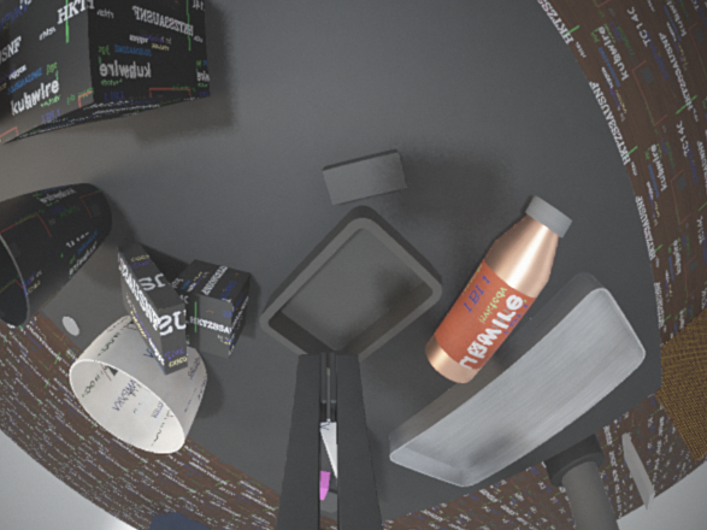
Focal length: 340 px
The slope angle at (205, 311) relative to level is 0 degrees.
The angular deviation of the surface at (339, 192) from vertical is 90 degrees.
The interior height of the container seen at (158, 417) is 68 mm.
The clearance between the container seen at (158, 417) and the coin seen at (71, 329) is 48 mm.
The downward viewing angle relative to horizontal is 64 degrees.
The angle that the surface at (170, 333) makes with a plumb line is 39 degrees.
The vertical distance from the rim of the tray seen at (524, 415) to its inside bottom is 25 mm.
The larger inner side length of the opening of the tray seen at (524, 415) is 256 mm.
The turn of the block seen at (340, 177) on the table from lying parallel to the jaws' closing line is 16 degrees.
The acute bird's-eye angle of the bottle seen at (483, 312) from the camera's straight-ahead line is 20 degrees.
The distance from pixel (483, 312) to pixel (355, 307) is 94 mm.
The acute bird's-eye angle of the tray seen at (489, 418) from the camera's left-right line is 54 degrees.
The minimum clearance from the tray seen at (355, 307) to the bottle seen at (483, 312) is 17 mm.
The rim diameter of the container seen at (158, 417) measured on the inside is 120 mm.
